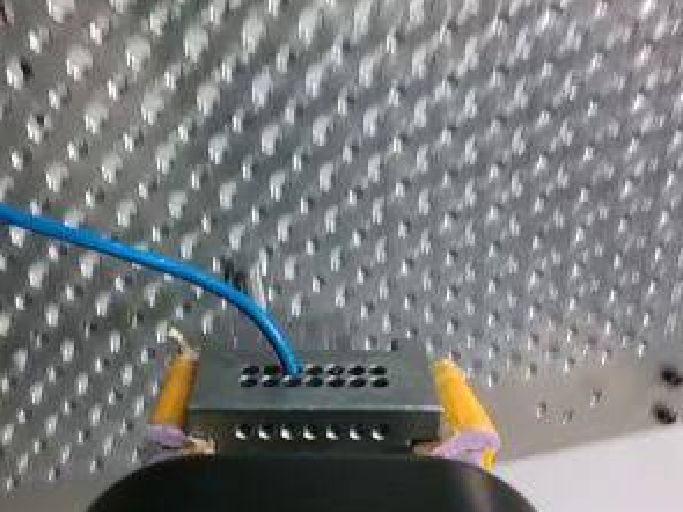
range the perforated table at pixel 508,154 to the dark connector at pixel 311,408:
193 mm
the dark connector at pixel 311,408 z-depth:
126 mm
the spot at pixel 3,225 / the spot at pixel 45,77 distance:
61 mm
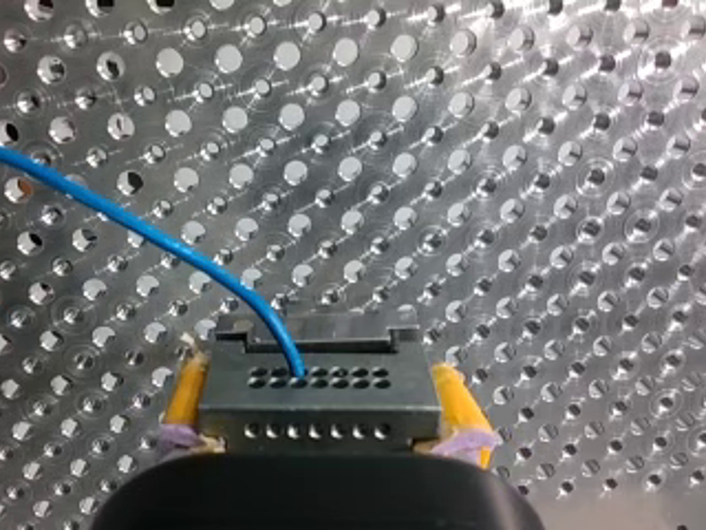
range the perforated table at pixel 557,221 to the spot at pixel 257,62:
127 mm
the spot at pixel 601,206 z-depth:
260 mm
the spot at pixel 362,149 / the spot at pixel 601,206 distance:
94 mm
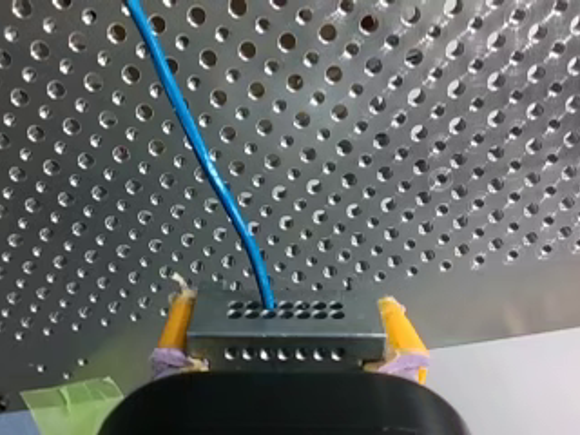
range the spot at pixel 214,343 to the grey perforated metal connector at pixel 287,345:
17 mm
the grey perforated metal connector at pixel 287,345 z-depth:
124 mm
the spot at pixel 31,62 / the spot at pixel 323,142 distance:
153 mm
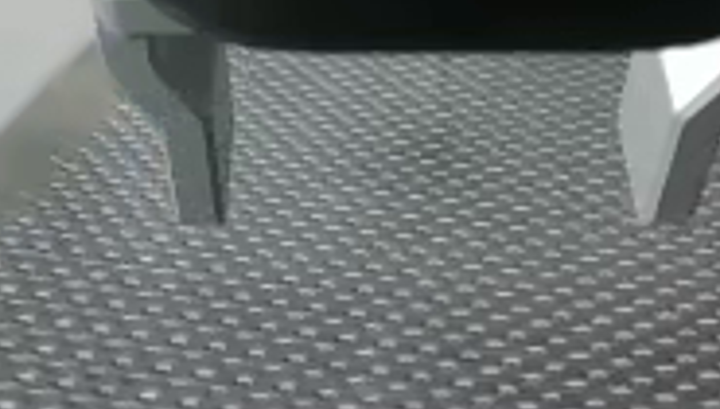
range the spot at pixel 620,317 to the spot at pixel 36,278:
301 mm
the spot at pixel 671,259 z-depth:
636 mm
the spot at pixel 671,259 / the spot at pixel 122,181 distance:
317 mm
